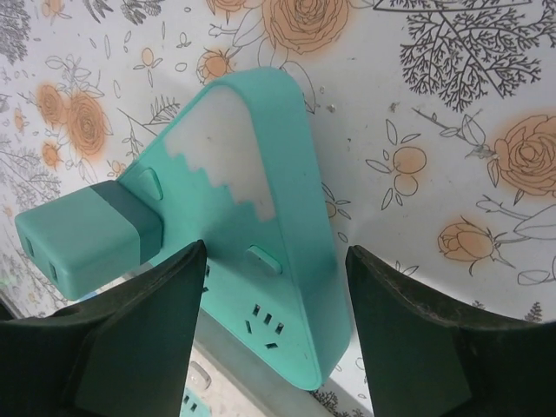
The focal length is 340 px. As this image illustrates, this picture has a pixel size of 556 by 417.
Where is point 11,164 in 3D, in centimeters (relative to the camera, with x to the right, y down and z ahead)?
(-23.6, -3.7, 29.8)

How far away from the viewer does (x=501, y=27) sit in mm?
112

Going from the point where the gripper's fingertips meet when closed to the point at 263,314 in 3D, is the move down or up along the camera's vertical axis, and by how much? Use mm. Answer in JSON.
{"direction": "down", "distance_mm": 26}

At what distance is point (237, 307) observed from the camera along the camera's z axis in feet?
0.503

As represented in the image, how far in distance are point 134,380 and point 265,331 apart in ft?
0.250

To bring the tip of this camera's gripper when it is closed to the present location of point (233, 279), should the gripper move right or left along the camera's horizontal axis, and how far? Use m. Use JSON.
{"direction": "left", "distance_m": 0.018}

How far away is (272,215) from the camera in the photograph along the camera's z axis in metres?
0.117

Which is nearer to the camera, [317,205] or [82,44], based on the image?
[317,205]

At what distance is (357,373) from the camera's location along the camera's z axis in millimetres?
172

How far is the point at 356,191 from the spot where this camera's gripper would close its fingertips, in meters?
0.044

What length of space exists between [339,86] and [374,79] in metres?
0.015

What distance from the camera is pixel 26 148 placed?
0.913 ft

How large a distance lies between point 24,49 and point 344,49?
244 millimetres

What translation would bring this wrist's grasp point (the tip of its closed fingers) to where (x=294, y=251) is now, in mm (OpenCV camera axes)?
(7, -3, -28)

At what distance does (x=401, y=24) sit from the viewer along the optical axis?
0.126 meters

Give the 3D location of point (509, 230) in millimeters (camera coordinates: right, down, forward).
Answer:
(85, 9, 125)

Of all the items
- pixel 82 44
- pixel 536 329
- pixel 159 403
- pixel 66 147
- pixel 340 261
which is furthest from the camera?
pixel 66 147

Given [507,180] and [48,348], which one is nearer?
[48,348]

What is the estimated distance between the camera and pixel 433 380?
0.066 metres

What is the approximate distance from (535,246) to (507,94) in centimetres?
5.5

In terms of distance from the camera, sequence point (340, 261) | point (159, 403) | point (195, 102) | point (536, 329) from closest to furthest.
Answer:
point (536, 329)
point (159, 403)
point (195, 102)
point (340, 261)

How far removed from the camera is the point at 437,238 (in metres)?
0.138

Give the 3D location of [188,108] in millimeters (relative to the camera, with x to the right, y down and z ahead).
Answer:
(-33, -36, 125)

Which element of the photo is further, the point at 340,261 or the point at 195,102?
the point at 340,261

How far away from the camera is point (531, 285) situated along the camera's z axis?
0.413ft

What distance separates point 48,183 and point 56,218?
0.539ft

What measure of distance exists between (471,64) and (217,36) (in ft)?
0.372
